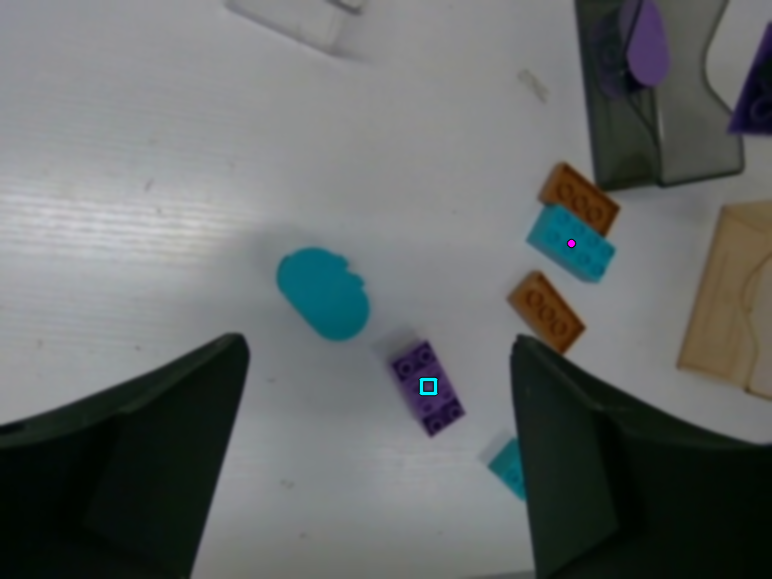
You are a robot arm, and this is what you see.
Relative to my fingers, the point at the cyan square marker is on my right.
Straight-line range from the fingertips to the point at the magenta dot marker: 249 mm.
